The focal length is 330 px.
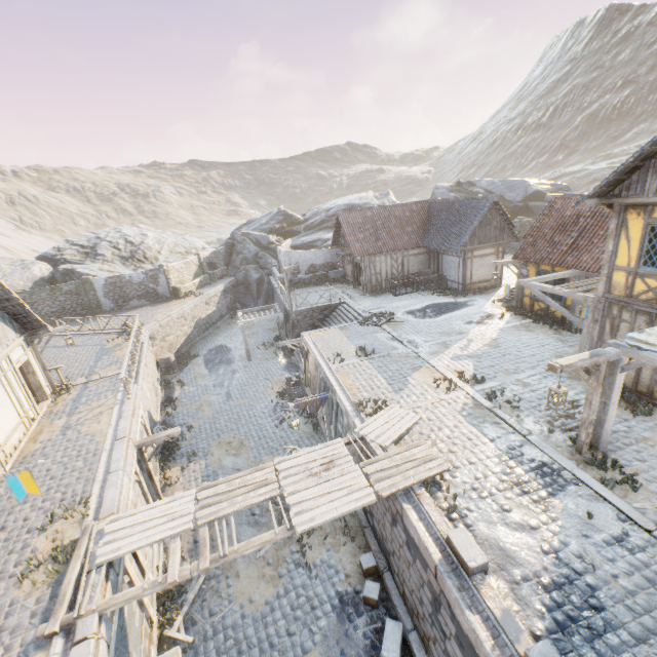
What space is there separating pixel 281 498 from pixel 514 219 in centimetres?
3623

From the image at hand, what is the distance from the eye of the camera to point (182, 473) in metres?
14.2

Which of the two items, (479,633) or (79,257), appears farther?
(79,257)

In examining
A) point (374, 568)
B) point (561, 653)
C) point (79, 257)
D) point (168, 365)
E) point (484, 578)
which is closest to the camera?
point (561, 653)

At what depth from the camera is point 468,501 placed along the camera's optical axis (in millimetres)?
7750

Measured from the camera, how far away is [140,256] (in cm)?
3538

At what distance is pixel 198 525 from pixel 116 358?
1433cm

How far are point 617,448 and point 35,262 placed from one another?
136ft

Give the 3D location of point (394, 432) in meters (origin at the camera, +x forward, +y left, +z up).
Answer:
(10.00, -2.02, -3.17)

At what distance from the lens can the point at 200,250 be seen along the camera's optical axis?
4162cm

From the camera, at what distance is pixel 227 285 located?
1351 inches

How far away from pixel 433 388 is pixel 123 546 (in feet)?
33.4

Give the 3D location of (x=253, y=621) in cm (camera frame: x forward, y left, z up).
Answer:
(881, 202, -786)

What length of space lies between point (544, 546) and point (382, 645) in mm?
4484

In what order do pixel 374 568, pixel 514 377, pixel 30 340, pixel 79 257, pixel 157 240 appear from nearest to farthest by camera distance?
1. pixel 374 568
2. pixel 514 377
3. pixel 30 340
4. pixel 79 257
5. pixel 157 240

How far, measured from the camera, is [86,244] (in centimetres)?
3553

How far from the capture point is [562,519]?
7.09 m

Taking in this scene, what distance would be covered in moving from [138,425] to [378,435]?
30.8ft

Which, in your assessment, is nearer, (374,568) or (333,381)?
(374,568)

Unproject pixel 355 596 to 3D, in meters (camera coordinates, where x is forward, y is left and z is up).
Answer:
(9.08, -0.75, -7.42)

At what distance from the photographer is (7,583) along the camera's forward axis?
7156 mm

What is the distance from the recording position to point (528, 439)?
930 cm

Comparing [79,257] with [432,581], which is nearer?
[432,581]
